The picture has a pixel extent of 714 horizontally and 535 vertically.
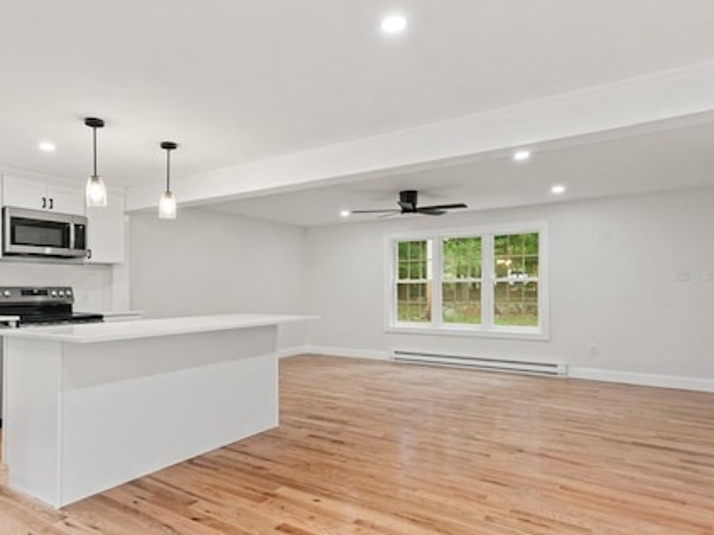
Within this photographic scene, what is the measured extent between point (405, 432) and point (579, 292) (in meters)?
3.92

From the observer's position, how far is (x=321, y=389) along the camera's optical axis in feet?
19.4

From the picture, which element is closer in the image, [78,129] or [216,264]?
[78,129]

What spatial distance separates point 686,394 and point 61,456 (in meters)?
6.15

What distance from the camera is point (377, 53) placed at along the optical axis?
275 cm

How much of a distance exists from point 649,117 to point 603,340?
171 inches

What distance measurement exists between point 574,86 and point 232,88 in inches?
80.0

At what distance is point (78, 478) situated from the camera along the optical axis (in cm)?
265

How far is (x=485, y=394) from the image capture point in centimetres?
580

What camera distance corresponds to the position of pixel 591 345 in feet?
22.9

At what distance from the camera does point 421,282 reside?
8390 millimetres

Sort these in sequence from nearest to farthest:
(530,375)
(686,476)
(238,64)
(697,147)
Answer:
(238,64)
(686,476)
(697,147)
(530,375)

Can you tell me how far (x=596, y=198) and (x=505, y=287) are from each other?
5.36ft

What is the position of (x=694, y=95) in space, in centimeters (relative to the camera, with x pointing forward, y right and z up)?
(310, 180, 92)

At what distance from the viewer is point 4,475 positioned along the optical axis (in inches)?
116

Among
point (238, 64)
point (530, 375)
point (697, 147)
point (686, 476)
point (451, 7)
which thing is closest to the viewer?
point (451, 7)

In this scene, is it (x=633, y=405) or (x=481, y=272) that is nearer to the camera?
(x=633, y=405)

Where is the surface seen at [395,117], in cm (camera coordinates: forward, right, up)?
(372, 25, 103)

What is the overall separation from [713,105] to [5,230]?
533cm

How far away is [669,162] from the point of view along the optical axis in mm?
5138

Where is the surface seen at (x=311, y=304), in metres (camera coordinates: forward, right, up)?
(9.27, -0.85, -0.68)

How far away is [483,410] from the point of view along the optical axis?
198 inches
